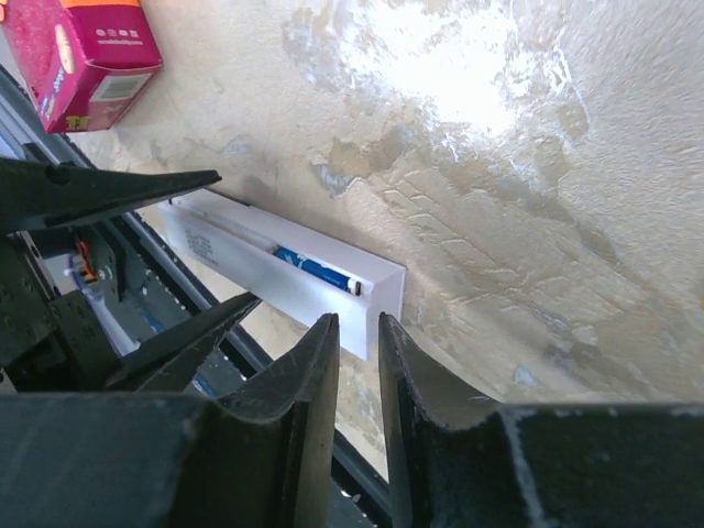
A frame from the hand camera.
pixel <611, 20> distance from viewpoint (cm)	10.6
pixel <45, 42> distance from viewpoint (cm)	24.3
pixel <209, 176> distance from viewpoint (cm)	20.8
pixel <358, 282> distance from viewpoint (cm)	16.7
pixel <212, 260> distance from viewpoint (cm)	22.5
